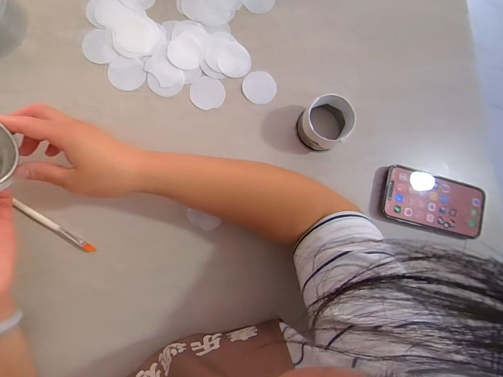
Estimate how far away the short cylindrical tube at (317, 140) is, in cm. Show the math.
Opposite edges: (303, 144), (348, 101)
Real size: about 8.7 cm
Size in pixels = sqrt((348 - 303)^2 + (144 - 101)^2) = 62 px
Focal length: about 290 px
Depth = focal length * real size / size in pixels = 290 * 8.7 / 62 = 40.7 cm
